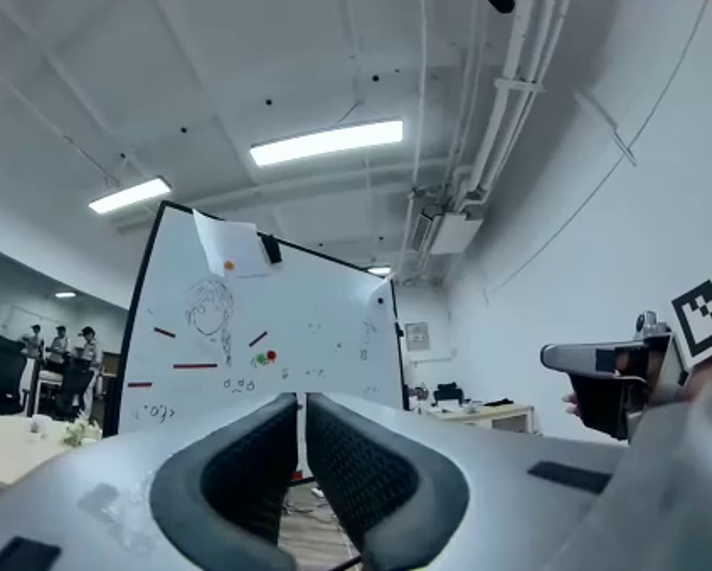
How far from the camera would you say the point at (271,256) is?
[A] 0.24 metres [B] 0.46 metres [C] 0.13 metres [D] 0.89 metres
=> D
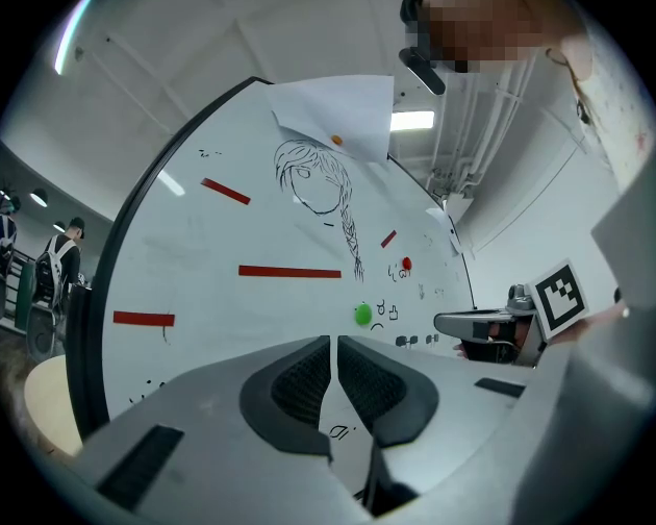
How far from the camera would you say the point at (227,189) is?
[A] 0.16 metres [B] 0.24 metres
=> A
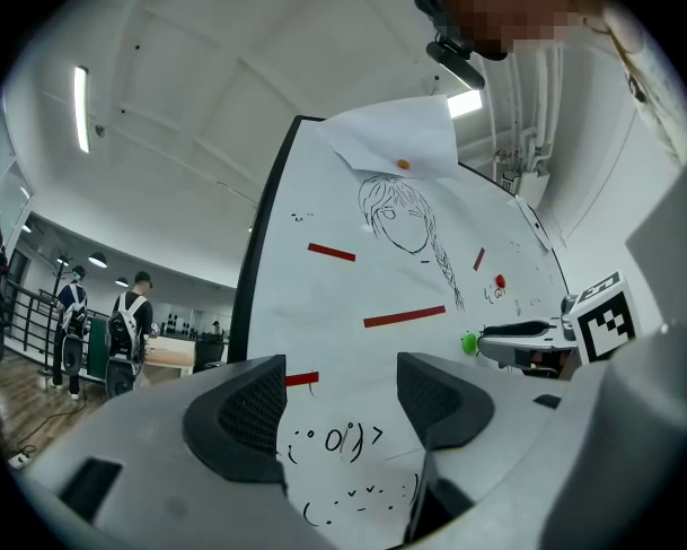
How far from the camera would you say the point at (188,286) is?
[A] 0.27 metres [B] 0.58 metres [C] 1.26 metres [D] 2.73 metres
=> D
